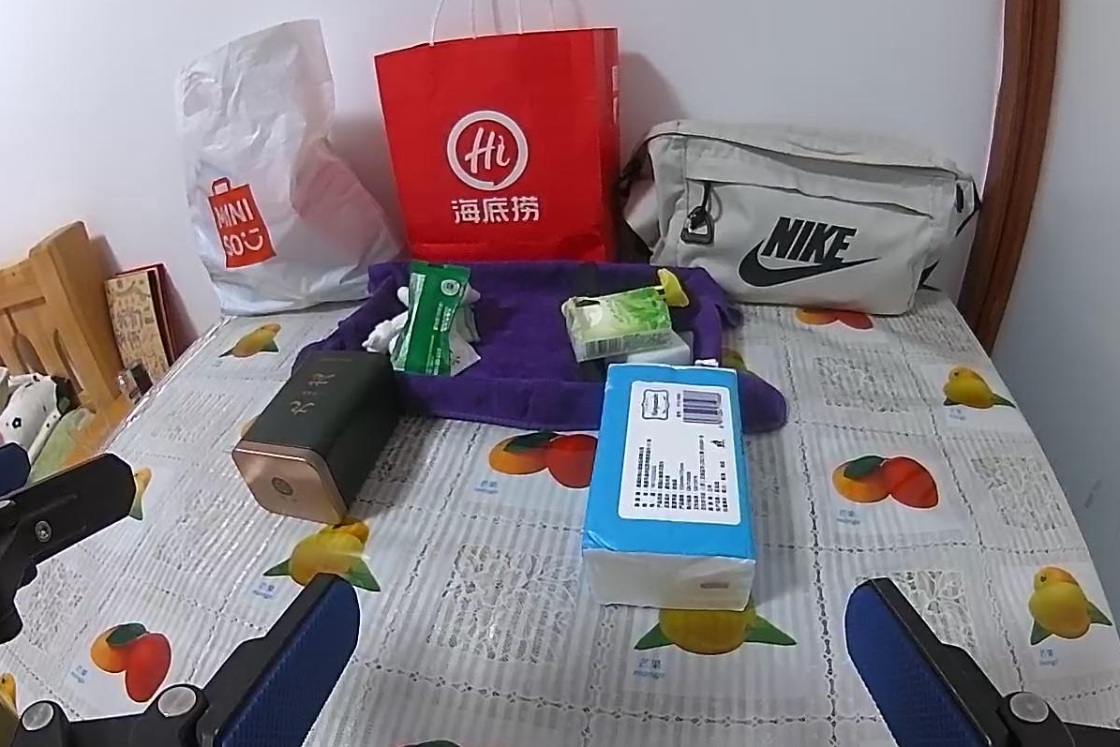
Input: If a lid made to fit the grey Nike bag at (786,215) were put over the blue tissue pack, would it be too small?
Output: No.
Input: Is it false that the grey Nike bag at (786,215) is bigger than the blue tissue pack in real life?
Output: No.
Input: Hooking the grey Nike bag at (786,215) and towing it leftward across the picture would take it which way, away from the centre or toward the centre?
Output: Toward the centre.
